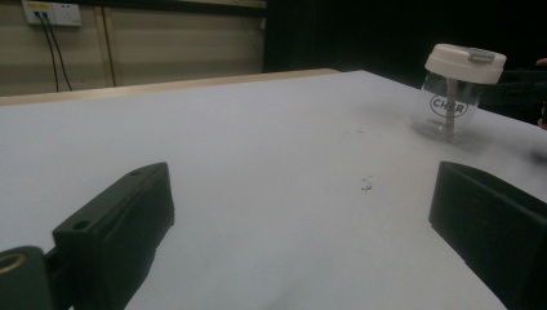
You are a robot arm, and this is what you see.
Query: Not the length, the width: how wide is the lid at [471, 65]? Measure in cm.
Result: Probably around 3.6 cm.
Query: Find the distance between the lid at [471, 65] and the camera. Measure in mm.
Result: Somewhere near 321 mm.
